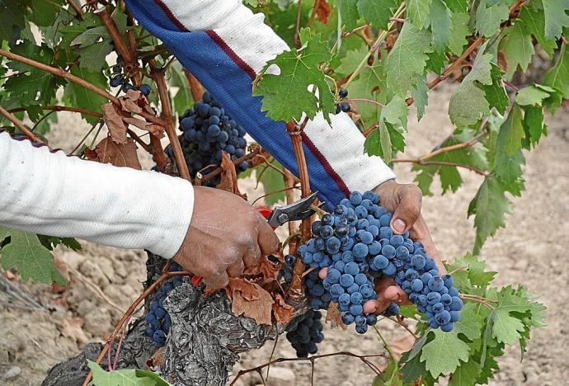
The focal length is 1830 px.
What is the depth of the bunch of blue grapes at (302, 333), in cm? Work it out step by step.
Opposite edges: (306, 311), (306, 357)
Physical size ~ 5.5 cm
Apparent size = 357 - 311 = 46 px
Distance from the camera = focal length * physical size / apparent size = 1830 * 5.5 / 46 = 218.8 cm
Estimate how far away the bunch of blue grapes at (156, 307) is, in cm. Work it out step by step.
Opposite edges: (173, 262), (152, 341)
Physical size ~ 9.1 cm
Apparent size = sqrt((173 - 152)**2 + (341 - 262)**2) = 82 px
Distance from the camera = focal length * physical size / apparent size = 1830 * 9.1 / 82 = 203.1 cm
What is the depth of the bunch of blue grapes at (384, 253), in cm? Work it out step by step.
Opposite edges: (336, 205), (450, 331)
Physical size ~ 17.0 cm
Apparent size = sqrt((450 - 336)**2 + (331 - 205)**2) = 170 px
Distance from the camera = focal length * physical size / apparent size = 1830 * 17.0 / 170 = 183.0 cm
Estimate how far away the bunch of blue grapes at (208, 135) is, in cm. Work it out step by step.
Opposite edges: (204, 92), (235, 160)
Physical size ~ 8.7 cm
Apparent size = sqrt((235 - 204)**2 + (160 - 92)**2) = 75 px
Distance from the camera = focal length * physical size / apparent size = 1830 * 8.7 / 75 = 212.3 cm
